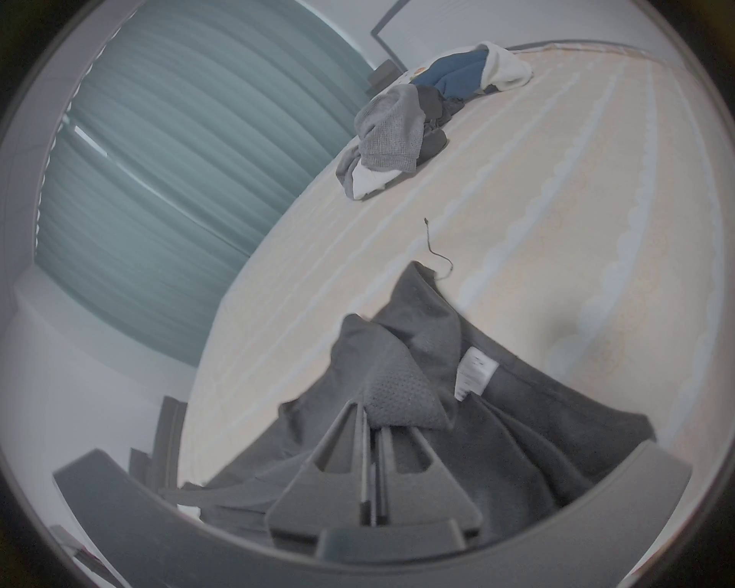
Let me know the depth of the spot at x=467, y=335. (in cm) Leave out the unit.

12

Looking at this photo, is the spot at x=394, y=120 farther from the camera than the spot at x=197, y=253? Reply YES or NO.

NO.

The spot at x=462, y=219 vs the spot at x=285, y=154: is the first one farther from the camera? Reply YES or NO.

NO.

